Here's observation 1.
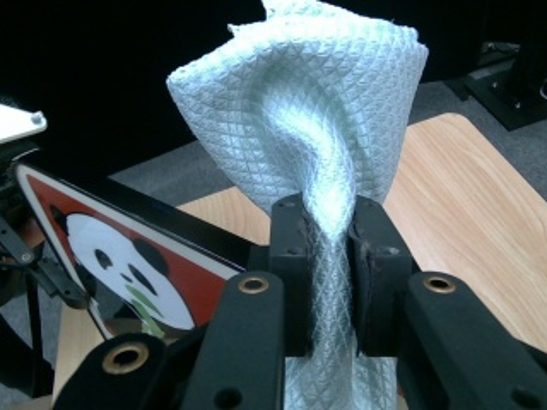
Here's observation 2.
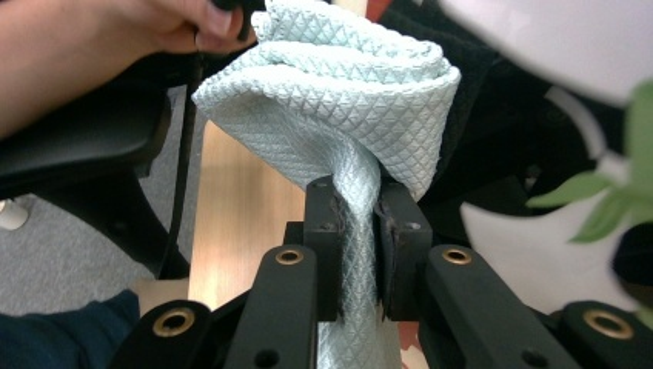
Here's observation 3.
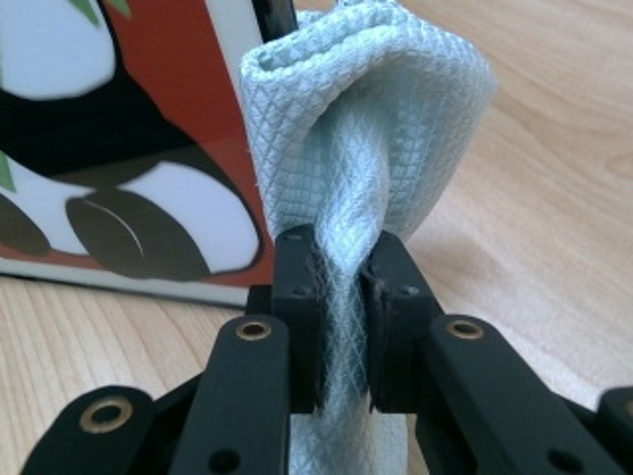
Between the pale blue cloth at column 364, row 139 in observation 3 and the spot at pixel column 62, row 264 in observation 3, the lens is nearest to the pale blue cloth at column 364, row 139 in observation 3.
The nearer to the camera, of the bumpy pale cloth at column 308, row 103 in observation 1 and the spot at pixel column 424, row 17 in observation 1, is the bumpy pale cloth at column 308, row 103 in observation 1.
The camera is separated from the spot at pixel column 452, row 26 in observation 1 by 1168mm.
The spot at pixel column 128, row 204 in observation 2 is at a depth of 350mm.
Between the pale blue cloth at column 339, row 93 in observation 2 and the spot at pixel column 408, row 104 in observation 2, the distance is 16mm.
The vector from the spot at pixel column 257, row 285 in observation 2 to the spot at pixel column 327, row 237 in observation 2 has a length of 19mm.
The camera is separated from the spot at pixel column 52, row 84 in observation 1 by 1092mm.
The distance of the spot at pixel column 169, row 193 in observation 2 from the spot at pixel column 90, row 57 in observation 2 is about 1029mm.
